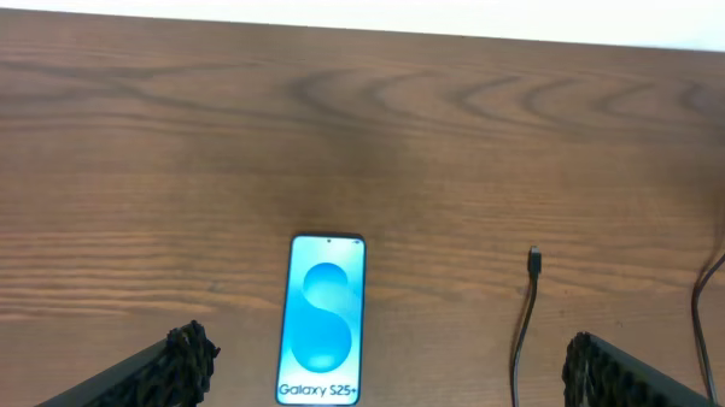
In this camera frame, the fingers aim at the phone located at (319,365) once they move down.
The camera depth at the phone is 35 cm.
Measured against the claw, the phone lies left.
